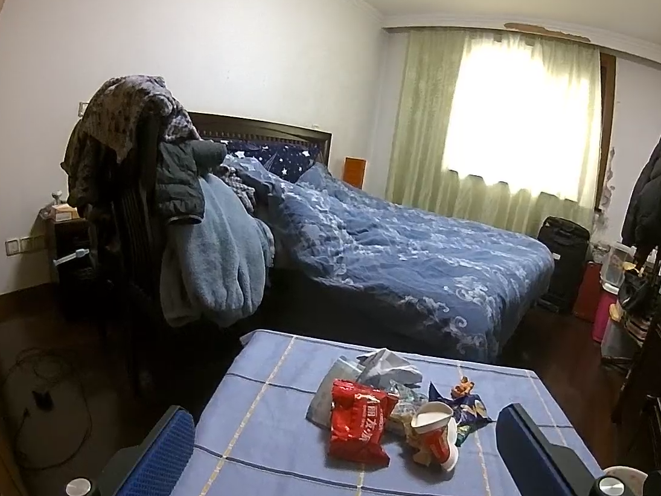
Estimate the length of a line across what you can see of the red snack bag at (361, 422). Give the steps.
Actual size ≈ 6.4 cm
Edges: (331, 418), (384, 426)
Apparent size = √((384 − 331)² + (426 − 418)²) = 54 px
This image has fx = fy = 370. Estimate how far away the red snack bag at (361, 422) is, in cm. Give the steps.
Depth = focal length × actual size ÷ apparent size = 370 × 6.4 ÷ 54 = 43.9 cm
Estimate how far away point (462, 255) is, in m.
1.23
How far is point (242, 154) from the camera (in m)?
2.19
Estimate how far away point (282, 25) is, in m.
2.31
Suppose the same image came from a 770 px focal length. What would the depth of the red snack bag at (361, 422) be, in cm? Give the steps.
Depth = focal length × actual size ÷ apparent size = 770 × 6.4 ÷ 54 = 91.3 cm
